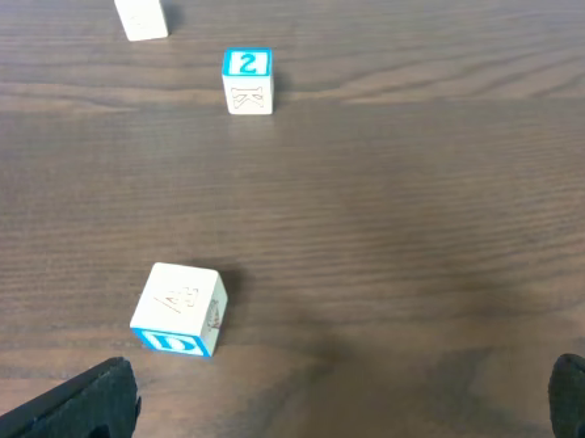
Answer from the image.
Question: If the hand keeps moving straight where it points, how far until the fingertips are level with the cube at (139, 28) in meters?
Answer: The axial distance from the jaws to the cube at (139, 28) is 0.283m.

Question: how much distance between gripper fingers and the block at (177, 316)
Measure in meters.
Answer: The gap between the jaw tips and the block at (177, 316) is about 0.103m.

Question: I need to center on the cube at (139, 28). Shift left or right?
Answer: In the photo, the cube at (139, 28) is found to the left of the gripper.

